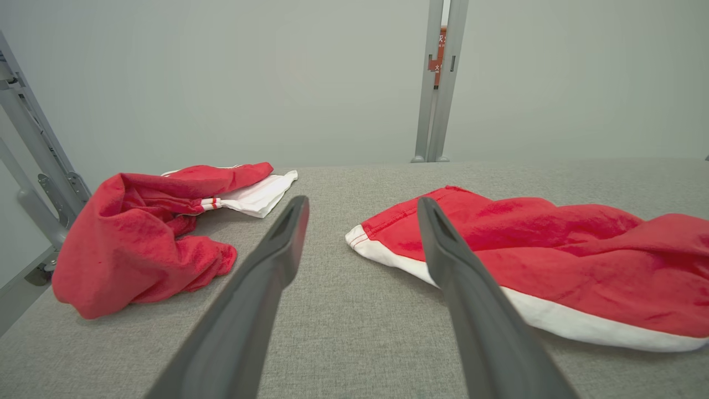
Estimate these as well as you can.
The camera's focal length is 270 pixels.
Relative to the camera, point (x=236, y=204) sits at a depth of 30.4 centimetres.
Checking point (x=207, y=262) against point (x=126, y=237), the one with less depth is point (x=126, y=237).
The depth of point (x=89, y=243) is 18.7 centimetres.
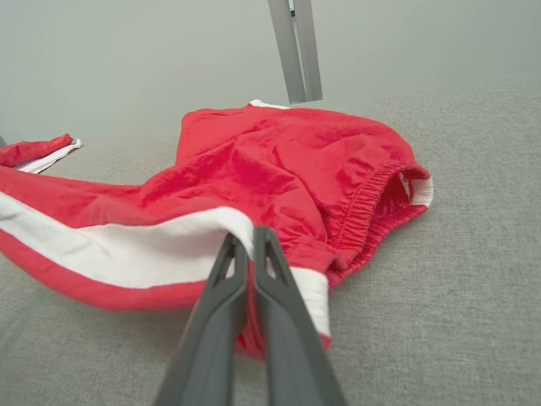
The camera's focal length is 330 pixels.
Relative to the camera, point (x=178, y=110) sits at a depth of 82.0 centimetres.
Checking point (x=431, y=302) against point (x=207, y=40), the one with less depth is point (x=431, y=302).
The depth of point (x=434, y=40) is 61.4 centimetres.
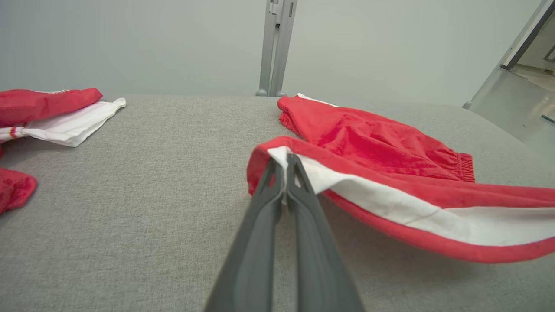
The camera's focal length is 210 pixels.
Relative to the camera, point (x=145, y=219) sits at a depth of 18.9 centimetres.
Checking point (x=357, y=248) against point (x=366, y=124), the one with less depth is point (x=357, y=248).
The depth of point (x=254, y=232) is 6.5 centimetres.
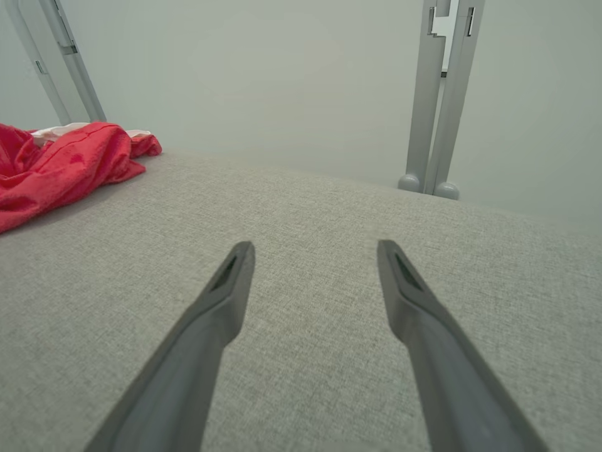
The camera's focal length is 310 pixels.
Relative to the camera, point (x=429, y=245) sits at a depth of 21.3 centimetres.
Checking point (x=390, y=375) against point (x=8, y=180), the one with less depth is point (x=390, y=375).
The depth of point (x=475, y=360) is 6.6 centimetres.
